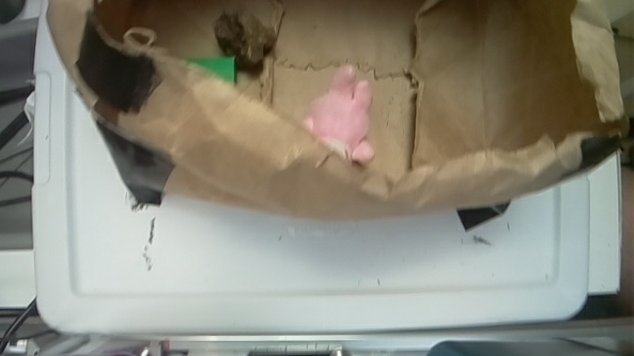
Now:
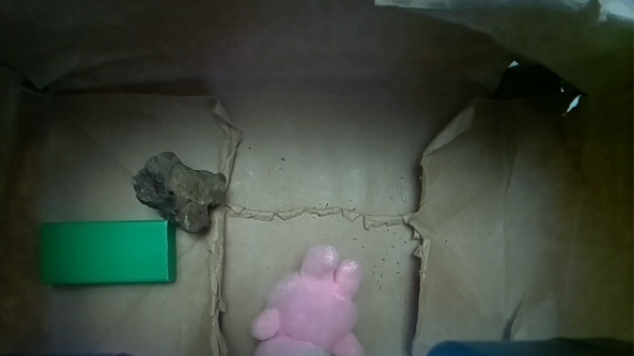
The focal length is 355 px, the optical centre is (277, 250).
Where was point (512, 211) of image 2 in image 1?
[487, 65]
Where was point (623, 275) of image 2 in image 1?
[563, 83]
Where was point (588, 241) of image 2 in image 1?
[540, 72]
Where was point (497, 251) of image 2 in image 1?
[477, 96]
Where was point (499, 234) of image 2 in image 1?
[478, 83]
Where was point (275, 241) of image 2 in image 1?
[308, 84]
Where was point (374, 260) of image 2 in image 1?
[383, 101]
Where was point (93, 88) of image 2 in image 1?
out of view
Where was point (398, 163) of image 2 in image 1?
[400, 31]
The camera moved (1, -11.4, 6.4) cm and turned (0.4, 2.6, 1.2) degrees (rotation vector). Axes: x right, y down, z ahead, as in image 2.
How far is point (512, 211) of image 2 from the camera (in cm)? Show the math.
In image 1: (487, 65)
Lens distortion: too large to triangulate
Depth: about 18.7 cm
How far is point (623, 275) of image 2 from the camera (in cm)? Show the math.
In image 1: (563, 83)
Lens distortion: too large to triangulate
Depth: about 13.9 cm
